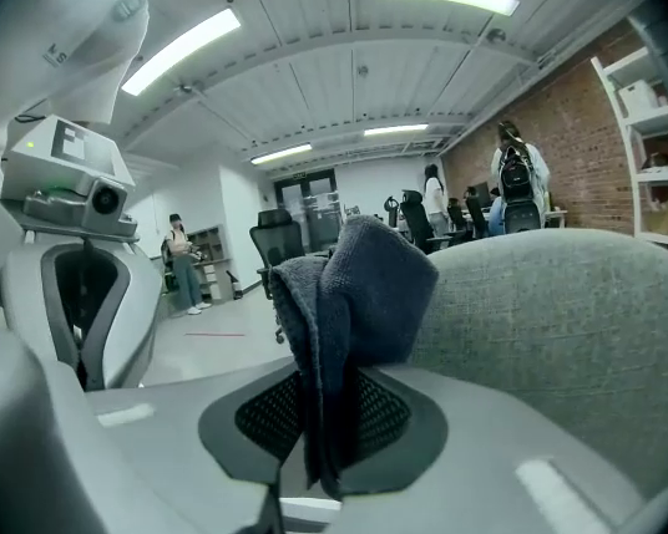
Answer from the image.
**From this vantage point, how far off is point (183, 264)?**
about 2.46 m

**Checking: how far is point (410, 379) from my camera right now?**
about 0.07 m

**Which one is less deep in the scene, point (328, 118) or point (362, 233)?**
point (362, 233)

**Guess how far point (446, 138) is from the lens.**
about 3.56 m

